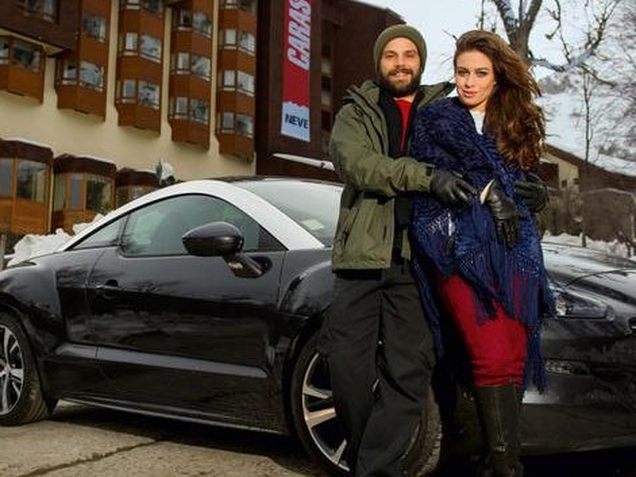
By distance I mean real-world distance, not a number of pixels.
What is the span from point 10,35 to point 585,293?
27467mm

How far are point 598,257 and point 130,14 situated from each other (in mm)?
31539

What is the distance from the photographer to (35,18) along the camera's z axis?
92.0 feet

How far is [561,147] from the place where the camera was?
63.1m

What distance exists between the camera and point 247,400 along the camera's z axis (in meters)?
4.08

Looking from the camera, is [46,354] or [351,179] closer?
[351,179]

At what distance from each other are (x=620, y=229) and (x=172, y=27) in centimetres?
2587

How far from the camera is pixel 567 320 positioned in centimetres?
342

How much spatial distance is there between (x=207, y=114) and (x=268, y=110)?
143 inches

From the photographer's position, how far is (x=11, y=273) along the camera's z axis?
5.54m

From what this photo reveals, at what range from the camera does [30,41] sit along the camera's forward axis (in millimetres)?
28339

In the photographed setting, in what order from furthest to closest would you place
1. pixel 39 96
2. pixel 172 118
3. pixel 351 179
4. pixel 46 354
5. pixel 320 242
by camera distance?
1. pixel 172 118
2. pixel 39 96
3. pixel 46 354
4. pixel 320 242
5. pixel 351 179

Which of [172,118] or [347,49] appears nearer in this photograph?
[172,118]

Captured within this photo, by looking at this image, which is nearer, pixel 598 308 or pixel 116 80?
pixel 598 308

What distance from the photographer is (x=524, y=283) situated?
10.1ft

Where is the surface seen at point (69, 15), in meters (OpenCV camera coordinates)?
(-8.63, -7.74, 29.28)

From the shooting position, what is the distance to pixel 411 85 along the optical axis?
11.3 feet

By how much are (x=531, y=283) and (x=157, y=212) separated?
2.54 metres

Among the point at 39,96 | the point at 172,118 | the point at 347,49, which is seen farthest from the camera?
the point at 347,49

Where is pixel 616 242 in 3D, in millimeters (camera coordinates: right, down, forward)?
(14261, 188, 41394)

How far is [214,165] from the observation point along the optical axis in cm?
3651

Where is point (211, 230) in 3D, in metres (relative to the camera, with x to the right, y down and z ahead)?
(-0.51, -0.04, 4.09)

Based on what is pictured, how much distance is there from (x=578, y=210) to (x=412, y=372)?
146 feet
